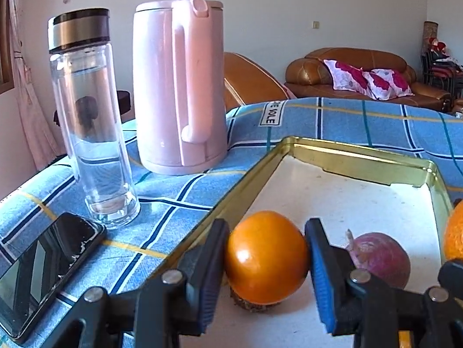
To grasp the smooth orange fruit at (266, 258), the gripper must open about 3.3 cm.
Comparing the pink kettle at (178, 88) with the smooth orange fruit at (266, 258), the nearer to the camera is the smooth orange fruit.
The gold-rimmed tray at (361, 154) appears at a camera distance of 31.3 cm.
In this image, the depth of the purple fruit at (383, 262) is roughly 14.6 cm.
